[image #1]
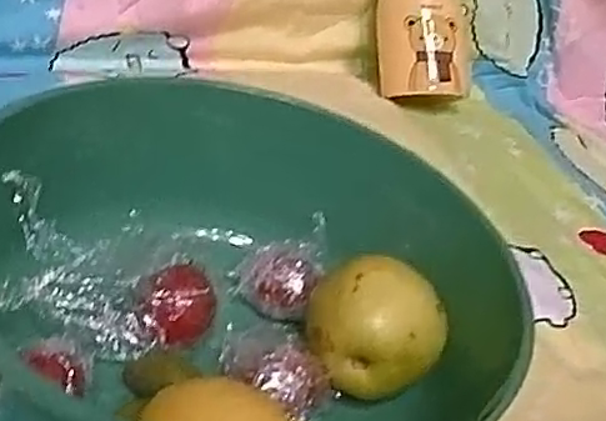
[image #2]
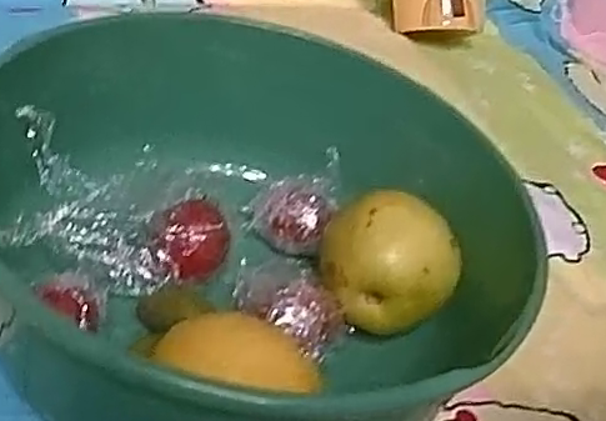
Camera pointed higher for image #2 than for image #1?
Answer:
no
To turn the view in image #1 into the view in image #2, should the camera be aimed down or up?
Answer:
down
